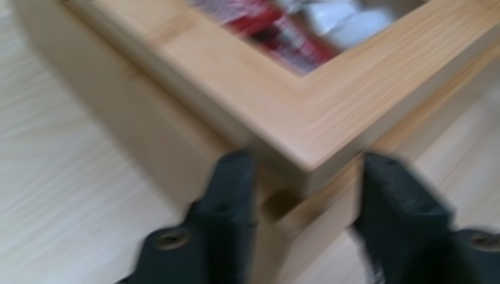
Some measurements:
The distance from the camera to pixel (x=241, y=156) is 9 centimeters.
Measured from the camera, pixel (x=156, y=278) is 6 centimeters away.
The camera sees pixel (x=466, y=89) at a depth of 17 centimeters.
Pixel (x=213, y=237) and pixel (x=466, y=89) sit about 16 centimeters from each other.
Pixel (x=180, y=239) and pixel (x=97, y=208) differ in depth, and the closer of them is pixel (x=180, y=239).
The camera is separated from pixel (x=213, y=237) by 7 centimeters.
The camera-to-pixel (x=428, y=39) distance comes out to 12 centimeters.
